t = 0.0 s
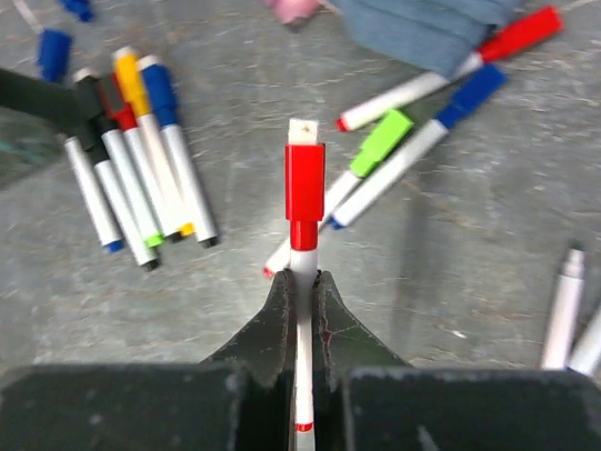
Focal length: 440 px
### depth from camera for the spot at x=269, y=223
Around 0.238 meters

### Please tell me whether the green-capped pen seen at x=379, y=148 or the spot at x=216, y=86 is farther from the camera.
The spot at x=216, y=86

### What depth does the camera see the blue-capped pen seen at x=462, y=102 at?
Around 0.192 meters

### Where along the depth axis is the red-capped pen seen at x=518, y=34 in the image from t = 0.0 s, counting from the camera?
Around 0.185 meters

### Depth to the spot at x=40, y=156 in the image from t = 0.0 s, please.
Around 0.128 meters

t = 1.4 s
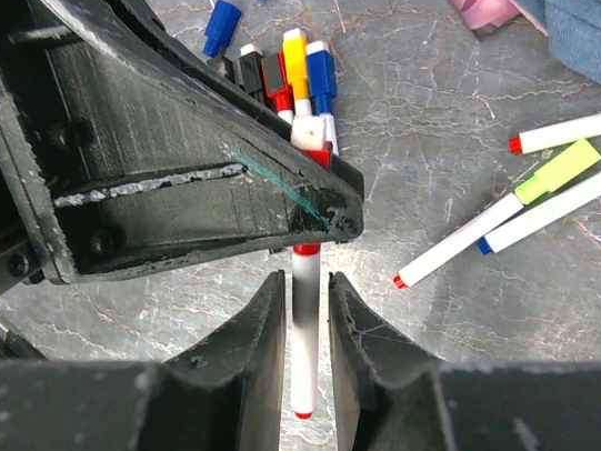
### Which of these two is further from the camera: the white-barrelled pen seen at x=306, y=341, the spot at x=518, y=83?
The spot at x=518, y=83

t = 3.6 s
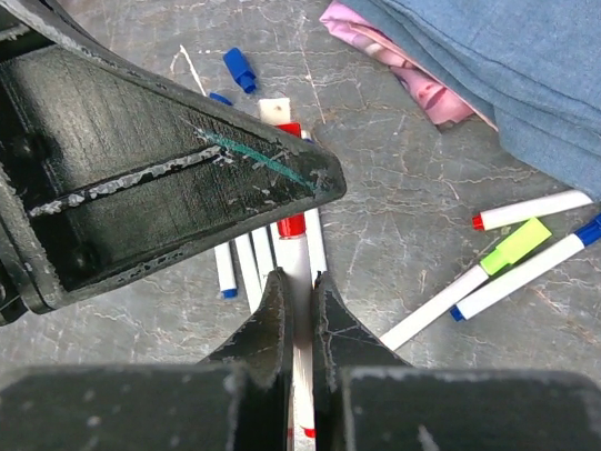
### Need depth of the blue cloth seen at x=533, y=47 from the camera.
Around 0.199 meters

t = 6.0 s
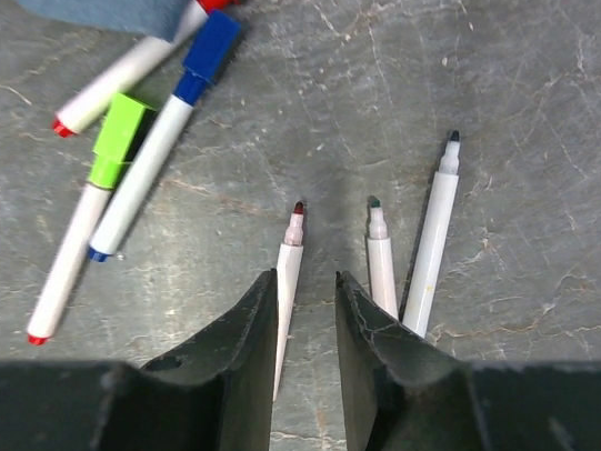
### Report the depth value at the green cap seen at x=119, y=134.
Around 0.158 meters

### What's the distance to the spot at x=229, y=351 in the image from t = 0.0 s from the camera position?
Around 0.082 meters

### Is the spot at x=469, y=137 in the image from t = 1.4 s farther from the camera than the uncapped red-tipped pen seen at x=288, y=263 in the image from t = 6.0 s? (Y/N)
Y

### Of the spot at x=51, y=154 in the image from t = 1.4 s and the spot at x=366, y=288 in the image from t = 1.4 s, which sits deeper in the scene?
The spot at x=366, y=288 in the image from t = 1.4 s

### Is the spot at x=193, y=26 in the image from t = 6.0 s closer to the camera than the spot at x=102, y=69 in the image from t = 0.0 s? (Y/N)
Y

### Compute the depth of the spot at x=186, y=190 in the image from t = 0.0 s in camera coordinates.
Around 0.243 meters

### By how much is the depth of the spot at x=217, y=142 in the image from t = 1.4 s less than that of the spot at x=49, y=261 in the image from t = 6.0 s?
0.066 meters

